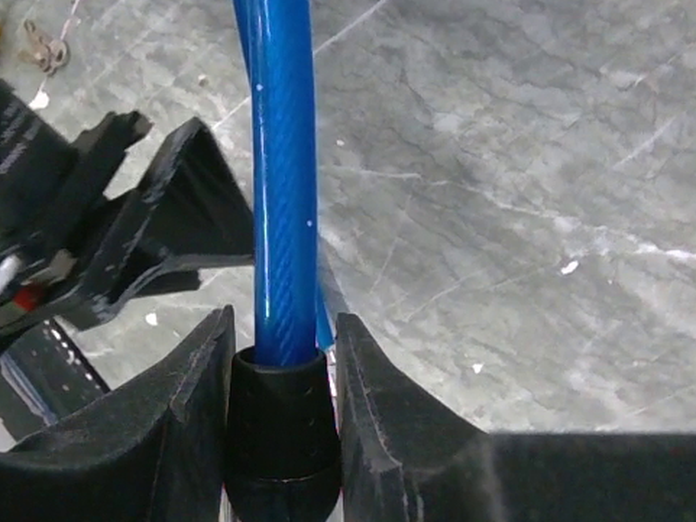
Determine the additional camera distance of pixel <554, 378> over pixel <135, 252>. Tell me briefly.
About 80 millimetres further away.
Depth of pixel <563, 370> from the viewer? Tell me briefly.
Roughly 301 millimetres from the viewpoint.
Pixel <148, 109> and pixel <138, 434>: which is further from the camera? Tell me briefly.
Pixel <148, 109> sits farther back.
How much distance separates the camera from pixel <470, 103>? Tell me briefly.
I'd estimate 299 millimetres.
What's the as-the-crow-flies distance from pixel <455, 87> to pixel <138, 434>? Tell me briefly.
roughly 260 millimetres
